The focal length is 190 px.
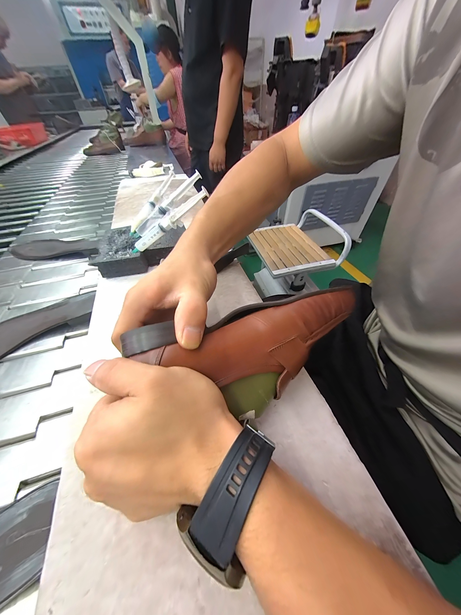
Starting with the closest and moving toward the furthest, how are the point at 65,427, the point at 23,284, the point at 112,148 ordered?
the point at 65,427 → the point at 23,284 → the point at 112,148

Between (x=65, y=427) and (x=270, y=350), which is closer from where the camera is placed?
(x=270, y=350)

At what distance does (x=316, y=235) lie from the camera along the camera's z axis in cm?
167.6

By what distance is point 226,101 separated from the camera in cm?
88.4

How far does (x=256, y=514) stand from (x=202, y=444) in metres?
0.041

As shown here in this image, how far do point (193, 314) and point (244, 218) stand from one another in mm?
177

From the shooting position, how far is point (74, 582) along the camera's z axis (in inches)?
4.98

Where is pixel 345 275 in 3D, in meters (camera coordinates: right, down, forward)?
(0.592, -0.165, 0.999)

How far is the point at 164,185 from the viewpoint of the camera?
15.96 inches

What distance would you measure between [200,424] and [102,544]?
0.411ft

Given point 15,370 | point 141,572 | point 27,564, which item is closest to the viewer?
point 141,572

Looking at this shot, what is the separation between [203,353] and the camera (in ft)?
0.523

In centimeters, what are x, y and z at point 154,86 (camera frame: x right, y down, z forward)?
(-59.8, -174.7, 153.0)

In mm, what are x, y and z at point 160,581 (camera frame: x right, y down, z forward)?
(-46, 182, 128)

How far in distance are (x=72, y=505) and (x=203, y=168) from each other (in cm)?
151.1

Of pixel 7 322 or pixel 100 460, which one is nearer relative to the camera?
pixel 100 460

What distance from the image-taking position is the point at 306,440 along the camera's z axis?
180mm

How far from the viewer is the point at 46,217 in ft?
2.193

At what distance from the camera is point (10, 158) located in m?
1.289

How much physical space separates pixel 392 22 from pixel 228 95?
0.996 m

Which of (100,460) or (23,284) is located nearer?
(100,460)

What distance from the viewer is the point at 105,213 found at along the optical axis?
685 millimetres

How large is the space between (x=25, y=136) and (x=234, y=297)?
8.368 feet
